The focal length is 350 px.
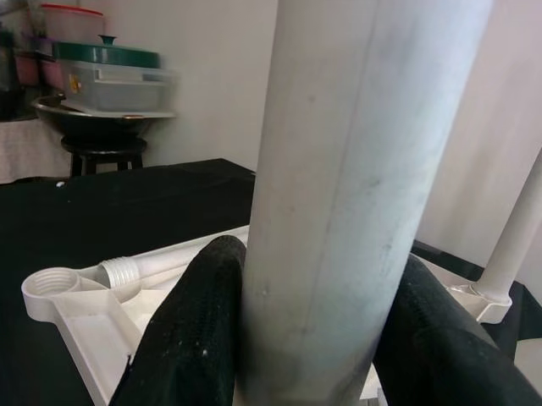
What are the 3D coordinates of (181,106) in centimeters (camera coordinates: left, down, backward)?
(24.2, -26.6, -93.1)

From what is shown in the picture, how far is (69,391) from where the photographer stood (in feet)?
0.90

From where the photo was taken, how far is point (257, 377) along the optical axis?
7.1 centimetres

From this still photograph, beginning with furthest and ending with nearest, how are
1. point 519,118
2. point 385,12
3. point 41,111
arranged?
point 41,111 → point 519,118 → point 385,12

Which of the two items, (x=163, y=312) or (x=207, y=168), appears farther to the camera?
(x=207, y=168)

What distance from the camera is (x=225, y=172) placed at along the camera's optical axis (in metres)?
0.85

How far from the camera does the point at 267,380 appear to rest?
2.73 inches

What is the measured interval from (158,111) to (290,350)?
0.96 meters

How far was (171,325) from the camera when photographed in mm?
61

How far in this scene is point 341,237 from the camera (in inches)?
2.23

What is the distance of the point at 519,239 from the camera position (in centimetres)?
45.5

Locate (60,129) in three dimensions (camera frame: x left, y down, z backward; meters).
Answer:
(0.506, -0.180, -0.824)

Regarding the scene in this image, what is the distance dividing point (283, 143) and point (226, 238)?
0.04 meters

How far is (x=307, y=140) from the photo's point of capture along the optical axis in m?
0.06

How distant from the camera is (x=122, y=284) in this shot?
35.8 centimetres

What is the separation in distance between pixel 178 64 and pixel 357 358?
0.96 m

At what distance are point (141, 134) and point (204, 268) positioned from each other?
953mm

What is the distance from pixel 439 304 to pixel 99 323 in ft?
1.11

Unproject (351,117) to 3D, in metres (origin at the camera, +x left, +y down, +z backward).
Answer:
(-0.012, -0.014, -0.053)

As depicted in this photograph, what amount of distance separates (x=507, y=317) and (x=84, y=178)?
2.633 ft

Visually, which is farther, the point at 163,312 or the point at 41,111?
the point at 41,111

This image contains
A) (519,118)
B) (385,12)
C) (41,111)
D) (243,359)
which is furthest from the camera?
(41,111)

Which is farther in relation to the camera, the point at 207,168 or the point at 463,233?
the point at 207,168
